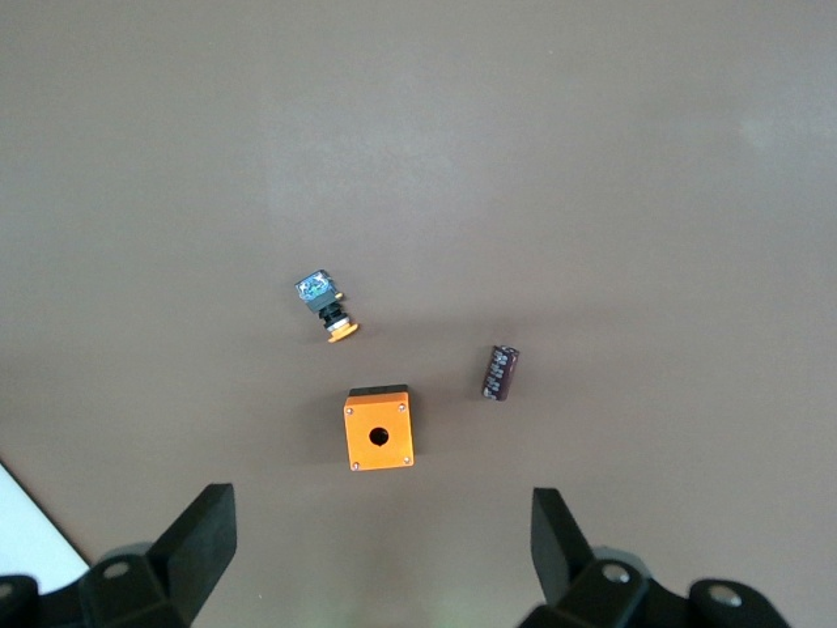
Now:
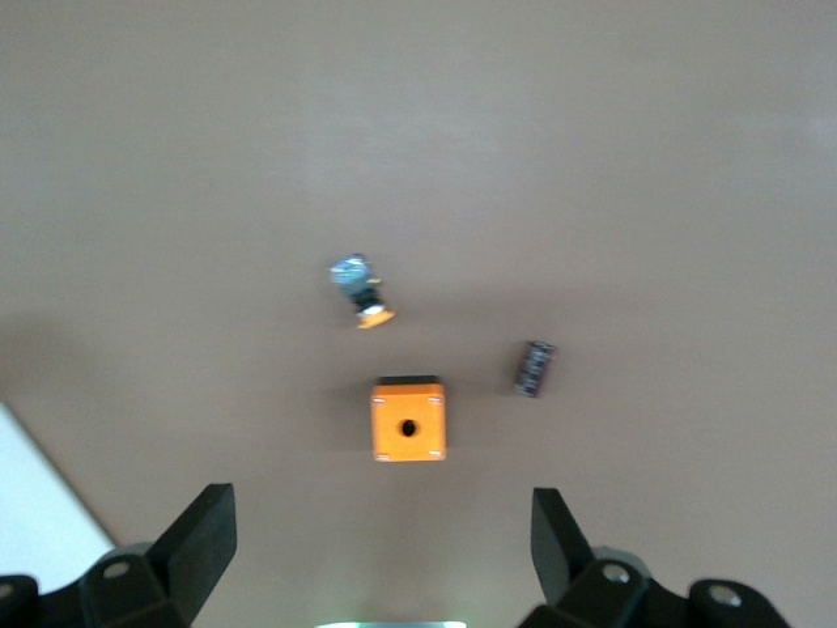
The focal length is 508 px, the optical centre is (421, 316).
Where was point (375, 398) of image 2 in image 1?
[347, 408]
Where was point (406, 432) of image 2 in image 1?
[377, 440]
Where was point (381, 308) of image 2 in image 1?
[346, 321]
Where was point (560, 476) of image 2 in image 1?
[533, 477]
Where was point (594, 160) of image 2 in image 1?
[542, 169]
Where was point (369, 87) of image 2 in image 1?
[323, 111]
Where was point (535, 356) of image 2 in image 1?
[500, 360]
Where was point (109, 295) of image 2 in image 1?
[82, 323]
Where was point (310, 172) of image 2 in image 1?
[272, 194]
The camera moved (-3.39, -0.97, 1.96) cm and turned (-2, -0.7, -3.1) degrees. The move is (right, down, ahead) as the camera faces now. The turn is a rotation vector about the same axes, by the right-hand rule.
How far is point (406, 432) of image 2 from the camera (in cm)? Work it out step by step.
Same point in image 1: (377, 440)
Lens distortion: small
Without the rotation = (377, 440) rotated by (2, 0.7, 3.1) degrees = (377, 419)
Parallax in x = 377 - 406 = -29 px
Pixels from centre = 377 - 421 = -44 px
Depth = (focal length * move right - pixels from centre * move ahead) / parallax = (508 * (-3.39) - (-44) * 1.96) / (-29) = (-1722.12 - (-86.24)) / (-29) = -1635.88 / (-29) = 56.4 cm
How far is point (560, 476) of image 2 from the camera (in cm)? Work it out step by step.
Same point in image 1: (533, 477)
Lens distortion: small
Without the rotation = (533, 477) rotated by (2, 0.7, 3.1) degrees = (530, 464)
Parallax in x = 530 - 560 = -30 px
Pixels from centre = 530 - 421 = 109 px
Depth = (focal length * move right - pixels from centre * move ahead) / parallax = (508 * (-3.39) - 109 * 1.96) / (-30) = (-1722.12 - 213.64) / (-30) = -1935.76 / (-30) = 64.5 cm
